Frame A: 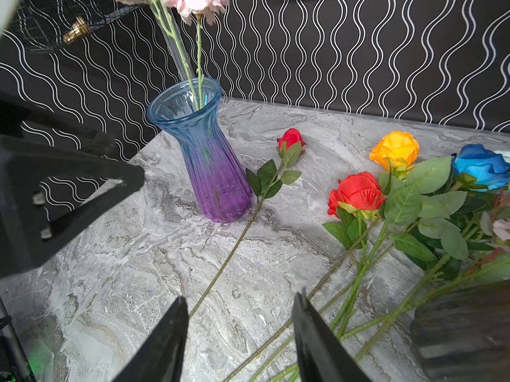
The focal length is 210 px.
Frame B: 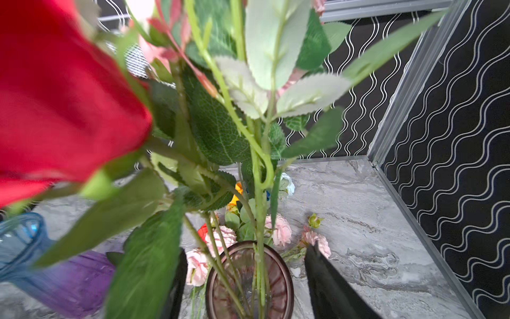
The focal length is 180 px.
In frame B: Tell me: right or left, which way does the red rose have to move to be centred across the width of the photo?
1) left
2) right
2
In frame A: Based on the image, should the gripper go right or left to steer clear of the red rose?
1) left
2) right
1
